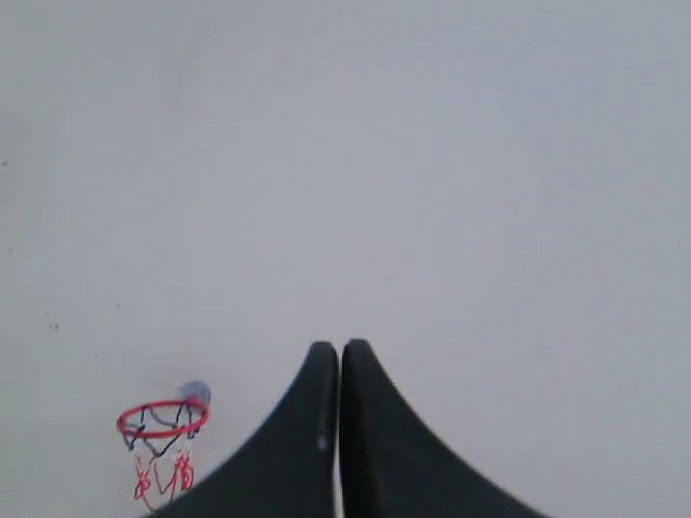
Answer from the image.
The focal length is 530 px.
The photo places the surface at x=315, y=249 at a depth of 0.467 m.
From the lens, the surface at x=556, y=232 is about 0.477 m away.
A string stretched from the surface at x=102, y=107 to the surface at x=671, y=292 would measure 0.528 m.
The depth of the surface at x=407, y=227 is 0.472 m.
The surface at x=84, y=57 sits 0.459 m from the camera.
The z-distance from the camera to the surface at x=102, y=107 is 0.461 m.
